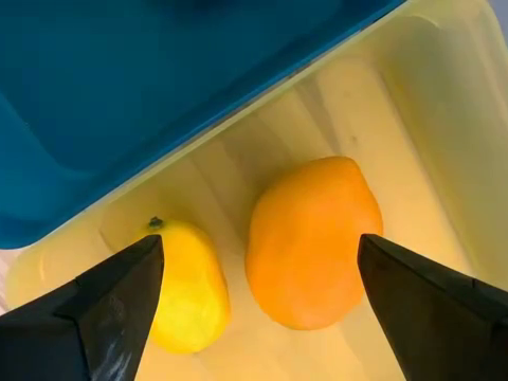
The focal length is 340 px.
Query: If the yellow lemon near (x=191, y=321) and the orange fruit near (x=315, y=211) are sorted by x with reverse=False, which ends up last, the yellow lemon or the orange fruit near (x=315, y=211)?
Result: The orange fruit.
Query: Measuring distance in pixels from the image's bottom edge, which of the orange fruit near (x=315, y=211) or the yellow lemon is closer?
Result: The yellow lemon.
